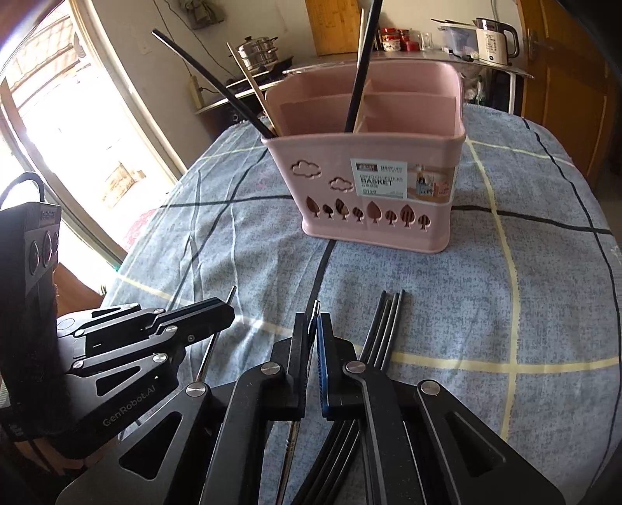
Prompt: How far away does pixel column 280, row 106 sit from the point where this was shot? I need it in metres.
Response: 0.174 metres

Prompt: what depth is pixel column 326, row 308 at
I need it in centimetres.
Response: 18.9 centimetres

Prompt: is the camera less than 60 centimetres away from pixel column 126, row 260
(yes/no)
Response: Yes

